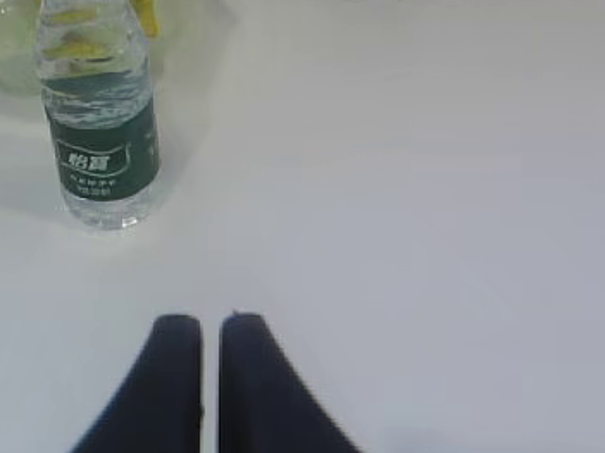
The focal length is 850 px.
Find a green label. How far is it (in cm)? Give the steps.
Location: (106, 164)
Opposite edges: (58, 164), (157, 147)
Size in pixels = √((157 − 58)² + (164 − 147)²) = 100 px
Real size ≈ 5.5 cm
Distance = focal length × real size / size in pixels = 850 × 5.5 / 100 = 46.8 cm
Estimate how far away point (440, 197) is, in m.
0.51
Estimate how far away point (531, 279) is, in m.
0.46
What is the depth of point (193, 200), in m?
0.51
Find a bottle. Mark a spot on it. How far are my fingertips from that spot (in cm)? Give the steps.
Where the fingertips would meet: pixel (208, 378), depth ≈ 12.0 cm
Bottle: pixel (90, 43), depth ≈ 41.0 cm
Ahead = object depth − fingertip depth = 41.0 − 12.0 = 29.0 cm
Right of the fingertips ≈ -5.2 cm
Down from the fingertips ≈ -8.6 cm
Total distance = √(ahead² + right² + down²) = √(29.0² + (-5.2)² + (-8.6)²) = 30.7 cm
